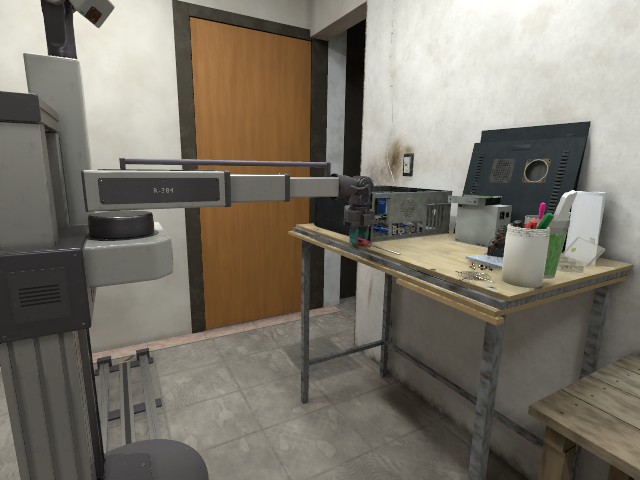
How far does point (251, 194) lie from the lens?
99.4 centimetres

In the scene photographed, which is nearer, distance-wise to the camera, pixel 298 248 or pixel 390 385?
pixel 390 385

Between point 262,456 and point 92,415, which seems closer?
point 92,415

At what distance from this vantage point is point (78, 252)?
0.70 m

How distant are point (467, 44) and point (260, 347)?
1993mm

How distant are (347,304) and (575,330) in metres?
2.02

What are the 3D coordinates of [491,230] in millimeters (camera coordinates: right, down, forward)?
(572, -32, 1203)

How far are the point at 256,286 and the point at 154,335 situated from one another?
75.0 centimetres

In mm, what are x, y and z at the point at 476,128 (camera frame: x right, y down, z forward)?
(627, -447, 1446)

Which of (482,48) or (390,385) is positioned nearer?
(482,48)

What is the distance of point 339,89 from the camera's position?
2.73 metres

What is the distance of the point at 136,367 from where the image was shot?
6.870ft

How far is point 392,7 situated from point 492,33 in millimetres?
658

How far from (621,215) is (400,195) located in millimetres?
647

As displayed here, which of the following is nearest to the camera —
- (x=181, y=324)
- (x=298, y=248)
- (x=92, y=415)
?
(x=92, y=415)

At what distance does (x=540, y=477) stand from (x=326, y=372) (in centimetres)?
134.2

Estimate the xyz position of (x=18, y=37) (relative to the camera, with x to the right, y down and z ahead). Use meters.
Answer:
(-1.512, -1.016, 1.808)

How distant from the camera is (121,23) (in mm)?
2003

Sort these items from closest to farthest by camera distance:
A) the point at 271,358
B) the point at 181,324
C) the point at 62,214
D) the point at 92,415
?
the point at 62,214 < the point at 92,415 < the point at 271,358 < the point at 181,324

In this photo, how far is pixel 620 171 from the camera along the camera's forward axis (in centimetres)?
104.6

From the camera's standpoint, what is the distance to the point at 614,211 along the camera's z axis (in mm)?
1067

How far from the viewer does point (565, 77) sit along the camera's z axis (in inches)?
45.29

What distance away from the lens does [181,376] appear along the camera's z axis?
2.01 meters
